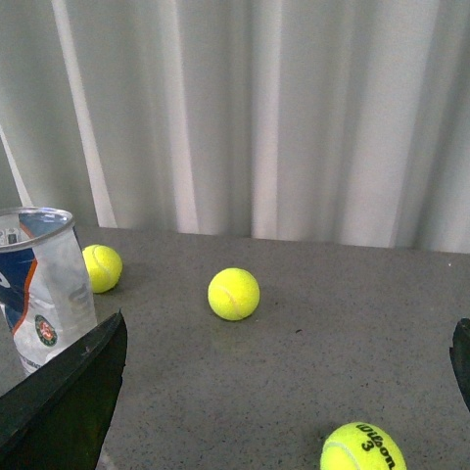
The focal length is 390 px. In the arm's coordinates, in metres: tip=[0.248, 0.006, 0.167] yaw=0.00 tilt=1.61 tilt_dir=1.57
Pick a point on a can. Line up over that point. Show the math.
Can: at (27, 249)
Where the gripper would land: below the image
Error right in the image ≈ -0.190 m
Error up in the image ≈ 0.194 m
Image right, in the arm's axes = (cos(yaw), sin(yaw)) = (cos(0.00), sin(0.00)) = (1.000, 0.000)
Image up, in the arm's axes = (-sin(yaw), cos(yaw)) = (0.000, 1.000)
Move = error right · image right + error up · image up = -0.190 · (1.000, 0.000) + 0.194 · (0.000, 1.000) = (-0.190, 0.194) m
Target = tip + move = (0.248, 0.006) + (-0.190, 0.194) = (0.058, 0.200) m
Distance to move = √((-0.190)² + 0.194²) = 0.272 m
Already lined up (within 0.02 m)? 0.272 ≥ 0.02, so no
